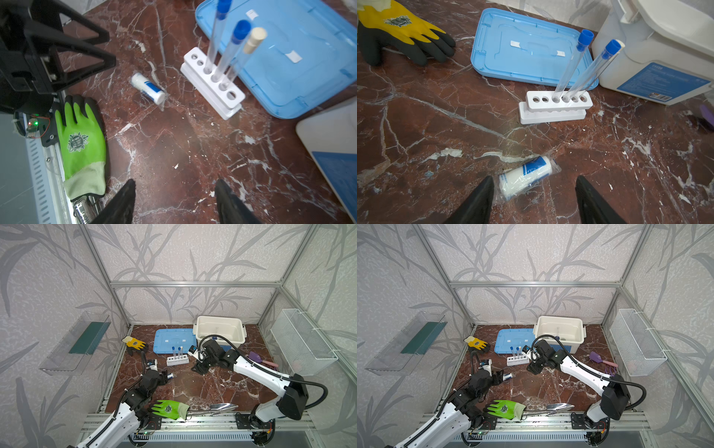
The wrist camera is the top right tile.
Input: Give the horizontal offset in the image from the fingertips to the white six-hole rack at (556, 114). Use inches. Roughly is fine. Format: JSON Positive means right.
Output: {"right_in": 2}
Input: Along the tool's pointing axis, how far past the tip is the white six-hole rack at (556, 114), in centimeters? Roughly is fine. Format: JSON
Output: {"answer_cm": 17}
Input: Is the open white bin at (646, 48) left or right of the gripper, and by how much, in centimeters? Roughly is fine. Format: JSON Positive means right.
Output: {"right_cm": 23}
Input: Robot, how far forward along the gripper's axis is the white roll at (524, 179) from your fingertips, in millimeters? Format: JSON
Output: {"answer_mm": 63}
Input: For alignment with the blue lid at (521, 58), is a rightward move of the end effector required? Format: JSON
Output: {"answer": false}
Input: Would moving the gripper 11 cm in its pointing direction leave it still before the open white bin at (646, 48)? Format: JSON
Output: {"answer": true}
